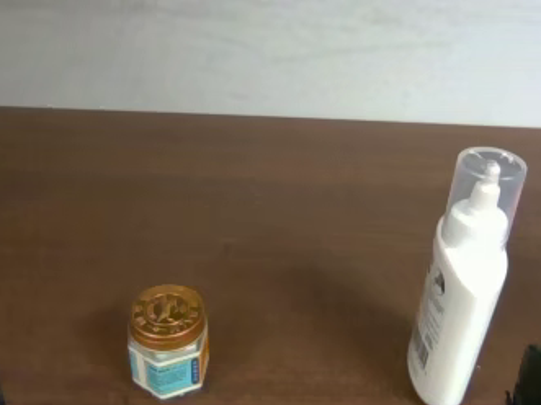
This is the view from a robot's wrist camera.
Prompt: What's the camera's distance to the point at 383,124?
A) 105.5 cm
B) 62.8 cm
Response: B

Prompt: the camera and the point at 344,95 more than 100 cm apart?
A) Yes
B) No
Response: B

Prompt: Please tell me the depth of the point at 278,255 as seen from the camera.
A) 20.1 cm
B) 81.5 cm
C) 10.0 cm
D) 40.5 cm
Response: D

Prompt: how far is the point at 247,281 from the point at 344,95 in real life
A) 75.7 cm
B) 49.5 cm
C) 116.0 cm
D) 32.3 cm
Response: D

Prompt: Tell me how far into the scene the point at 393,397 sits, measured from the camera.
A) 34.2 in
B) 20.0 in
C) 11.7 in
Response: C

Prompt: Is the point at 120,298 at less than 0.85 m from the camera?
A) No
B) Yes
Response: B

